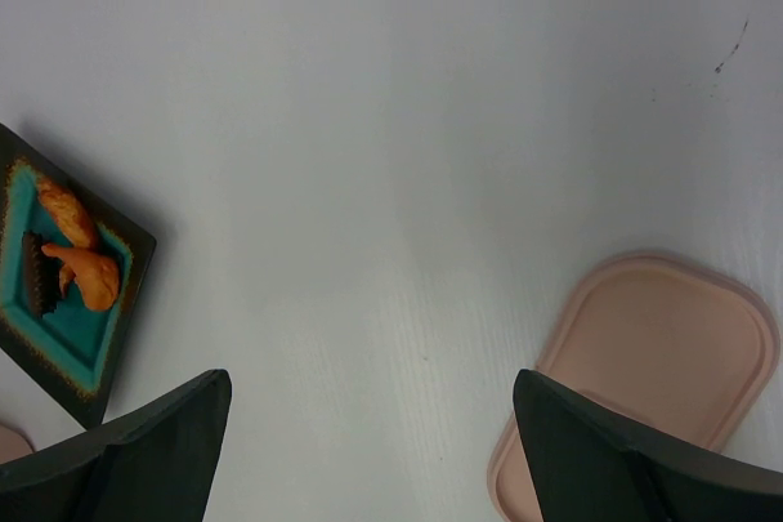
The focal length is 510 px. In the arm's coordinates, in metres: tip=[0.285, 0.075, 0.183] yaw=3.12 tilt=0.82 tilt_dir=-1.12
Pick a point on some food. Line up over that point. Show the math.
Food: at (40, 270)
Where the gripper would land: (498, 304)
Offset right in the picture ≈ -0.385 m
Offset up in the picture ≈ 0.013 m
Picture right, in the arm's axes = (cos(yaw), sin(yaw)) = (cos(3.12), sin(3.12)) = (-1.000, 0.022)
Picture up, in the arm's axes = (-sin(yaw), cos(yaw)) = (-0.022, -1.000)
Move = offset right × picture right + offset up × picture up = -0.385 × (-1.000, 0.022) + 0.013 × (-0.022, -1.000) = (0.385, -0.021) m
Goal = tip + move = (0.285, 0.075) + (0.385, -0.021) = (0.670, 0.054) m
Distance to move = √(0.385² + (-0.021)²) = 0.386 m
Lined up before moving (within 0.02 m)? 0.386 ≥ 0.02, so no
